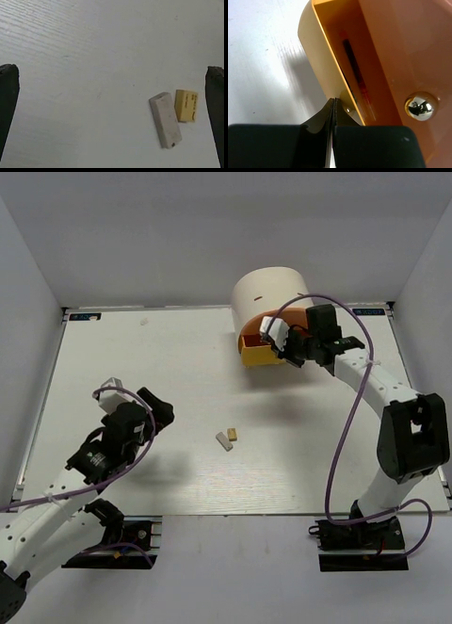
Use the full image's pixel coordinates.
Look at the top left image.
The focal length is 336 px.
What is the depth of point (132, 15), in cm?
33.3
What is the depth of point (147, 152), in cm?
33.5
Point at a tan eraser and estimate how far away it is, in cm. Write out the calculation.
Pixel: (186, 106)
Edges: (186, 90), (186, 122)
Apparent size = 122 - 90 = 32 px
Actual size: about 3.3 cm
Depth = focal length * actual size / apparent size = 336 * 3.3 / 32 = 34.6 cm
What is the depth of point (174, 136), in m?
0.342
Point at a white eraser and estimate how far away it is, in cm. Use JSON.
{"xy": [164, 120], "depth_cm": 33.6}
